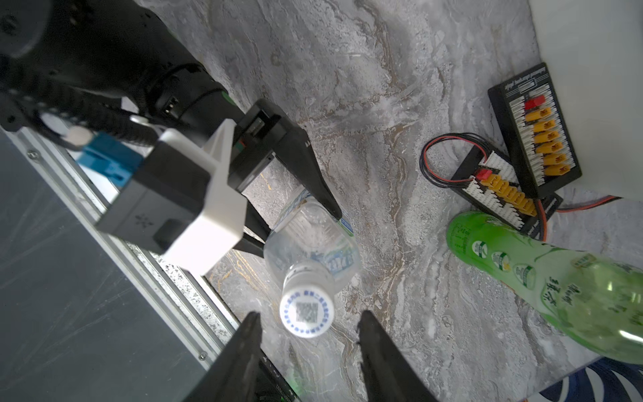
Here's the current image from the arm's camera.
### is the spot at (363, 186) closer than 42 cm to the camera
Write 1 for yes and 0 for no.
1

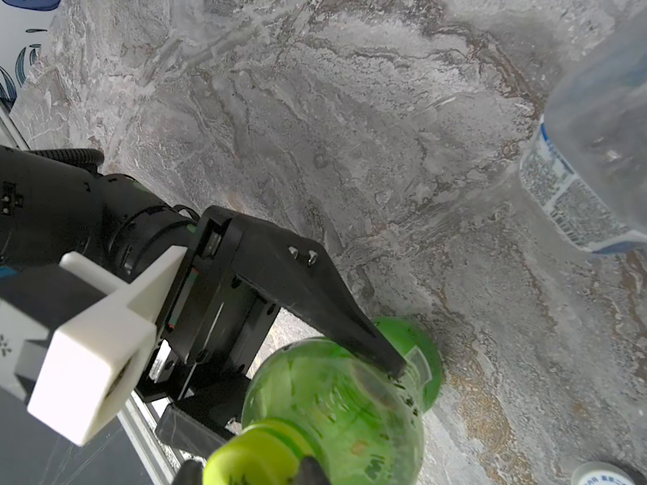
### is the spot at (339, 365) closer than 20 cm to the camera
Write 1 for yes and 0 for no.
1

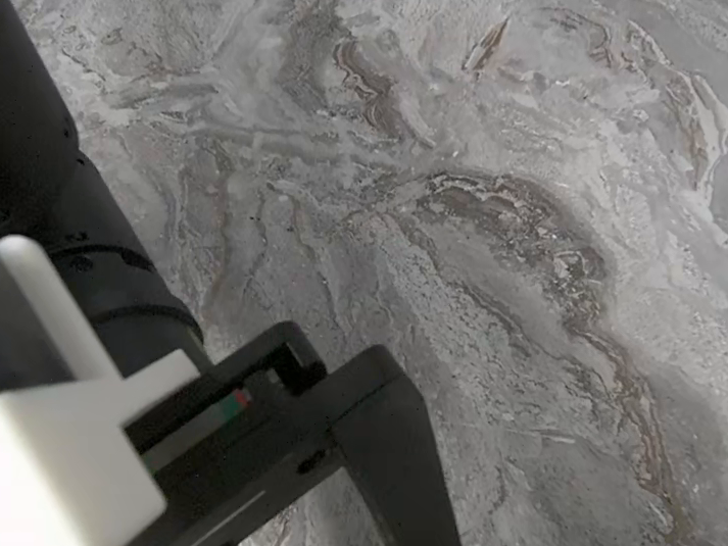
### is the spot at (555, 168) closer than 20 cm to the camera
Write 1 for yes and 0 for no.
0

